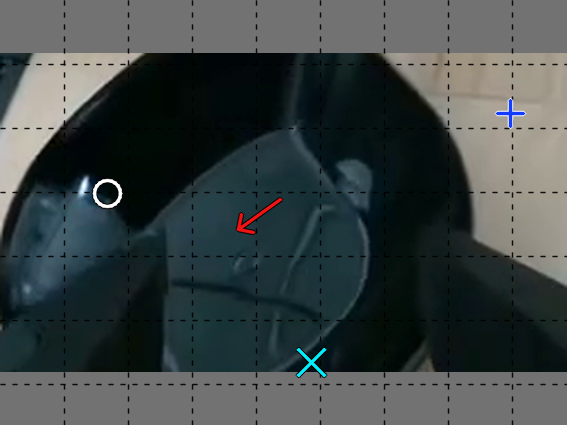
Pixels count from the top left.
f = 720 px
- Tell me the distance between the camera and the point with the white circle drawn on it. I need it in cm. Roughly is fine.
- 15 cm.
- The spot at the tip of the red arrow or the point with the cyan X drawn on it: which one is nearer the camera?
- The point with the cyan X drawn on it.
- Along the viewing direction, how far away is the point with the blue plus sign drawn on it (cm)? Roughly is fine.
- 14 cm.
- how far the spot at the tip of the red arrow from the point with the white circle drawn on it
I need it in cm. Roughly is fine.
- 3 cm.
